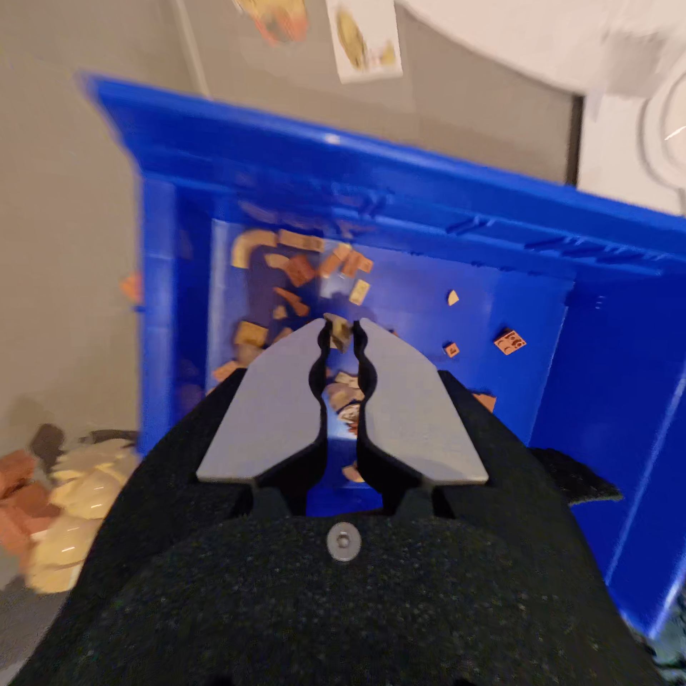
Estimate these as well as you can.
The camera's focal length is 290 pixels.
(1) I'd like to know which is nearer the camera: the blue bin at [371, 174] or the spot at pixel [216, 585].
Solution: That would be the spot at pixel [216, 585].
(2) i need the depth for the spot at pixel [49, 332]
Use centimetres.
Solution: It's roughly 17.7 cm from the lens.
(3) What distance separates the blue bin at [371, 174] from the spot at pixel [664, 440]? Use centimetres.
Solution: Best guess: 21.8 cm.
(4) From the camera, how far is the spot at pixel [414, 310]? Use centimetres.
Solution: 20.6 cm or so.
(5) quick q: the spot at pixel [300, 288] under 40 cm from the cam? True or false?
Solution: True
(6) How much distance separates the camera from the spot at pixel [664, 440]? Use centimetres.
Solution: That's 16.4 cm.
